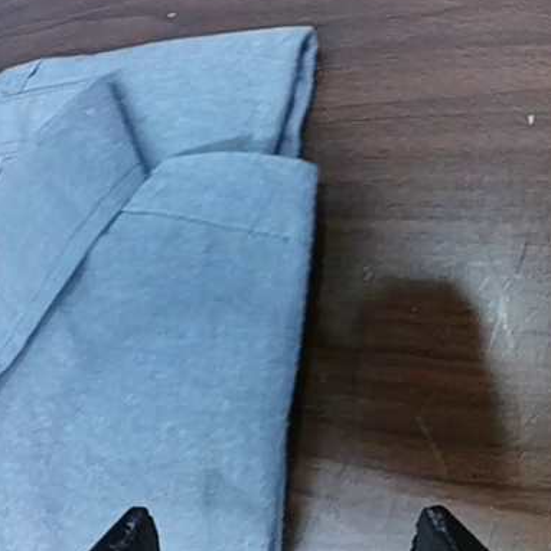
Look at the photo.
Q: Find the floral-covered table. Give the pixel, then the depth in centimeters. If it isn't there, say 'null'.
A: null
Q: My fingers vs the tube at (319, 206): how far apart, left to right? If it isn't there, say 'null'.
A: null
Q: Is the cloth at (100, 307) left or right of the robot hand? If it isn't there, say 'null'.
A: Left
